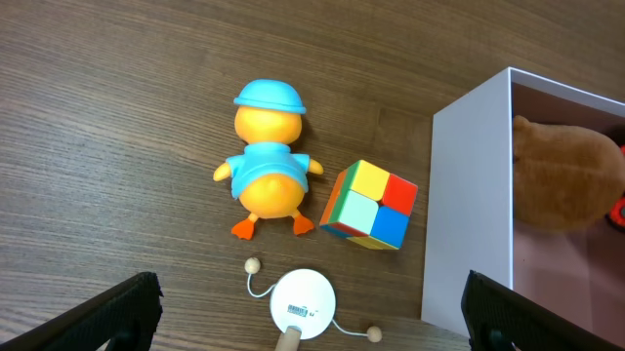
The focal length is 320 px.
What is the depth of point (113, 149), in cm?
23.6
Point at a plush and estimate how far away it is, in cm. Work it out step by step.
Position in the image: (569, 160)
Edges: (568, 126), (568, 229)
Apparent span = 229 - 126 = 103 px
Physical span ~ 8.9 cm
Distance = focal length * physical span / apparent span = 320 * 8.9 / 103 = 27.7 cm
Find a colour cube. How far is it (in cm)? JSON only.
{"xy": [367, 211], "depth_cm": 22.1}
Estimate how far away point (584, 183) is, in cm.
25.5
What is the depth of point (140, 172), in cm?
23.8
